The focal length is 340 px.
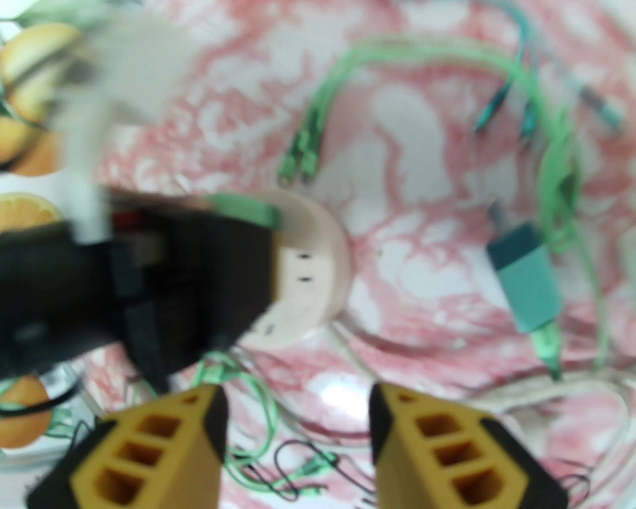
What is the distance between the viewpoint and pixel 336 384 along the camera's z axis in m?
0.203

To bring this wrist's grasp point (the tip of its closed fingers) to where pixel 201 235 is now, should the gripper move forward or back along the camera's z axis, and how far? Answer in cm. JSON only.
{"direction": "forward", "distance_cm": 2.5}

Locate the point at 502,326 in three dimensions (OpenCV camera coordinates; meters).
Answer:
(0.112, 0.047, 0.151)

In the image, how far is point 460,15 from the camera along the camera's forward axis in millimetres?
162

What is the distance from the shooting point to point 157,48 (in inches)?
4.05

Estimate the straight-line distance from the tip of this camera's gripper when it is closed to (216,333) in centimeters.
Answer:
5.0

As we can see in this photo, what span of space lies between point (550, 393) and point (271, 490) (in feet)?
0.764

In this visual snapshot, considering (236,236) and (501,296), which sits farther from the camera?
(501,296)

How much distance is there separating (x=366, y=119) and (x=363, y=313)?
0.401ft

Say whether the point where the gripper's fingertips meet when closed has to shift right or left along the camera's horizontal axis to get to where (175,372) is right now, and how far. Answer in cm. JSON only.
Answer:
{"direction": "left", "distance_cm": 4.8}

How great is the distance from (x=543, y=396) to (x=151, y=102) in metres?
0.242

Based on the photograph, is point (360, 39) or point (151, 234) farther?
point (360, 39)

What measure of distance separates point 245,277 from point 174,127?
247mm

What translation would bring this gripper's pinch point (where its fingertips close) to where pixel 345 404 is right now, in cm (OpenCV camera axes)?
(2.9, 5.9, 10.8)

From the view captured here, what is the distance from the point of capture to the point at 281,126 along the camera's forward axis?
0.776 ft

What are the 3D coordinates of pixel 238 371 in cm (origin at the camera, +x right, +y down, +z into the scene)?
(-4.4, 9.5, 22.8)

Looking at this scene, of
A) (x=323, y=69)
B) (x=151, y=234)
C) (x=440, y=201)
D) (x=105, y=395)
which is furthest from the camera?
(x=105, y=395)

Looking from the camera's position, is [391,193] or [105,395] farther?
[105,395]

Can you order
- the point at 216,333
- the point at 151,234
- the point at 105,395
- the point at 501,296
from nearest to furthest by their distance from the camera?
the point at 151,234, the point at 216,333, the point at 501,296, the point at 105,395

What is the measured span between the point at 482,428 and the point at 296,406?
0.185 meters

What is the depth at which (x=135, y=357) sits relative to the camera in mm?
109

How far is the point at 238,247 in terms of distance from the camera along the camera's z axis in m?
0.124

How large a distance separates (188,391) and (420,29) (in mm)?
240

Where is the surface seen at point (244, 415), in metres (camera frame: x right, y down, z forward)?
(-0.044, 0.143, 0.243)

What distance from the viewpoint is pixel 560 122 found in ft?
0.433

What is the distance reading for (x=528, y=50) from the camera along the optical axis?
5.46 inches

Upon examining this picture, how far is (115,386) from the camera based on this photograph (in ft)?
1.213
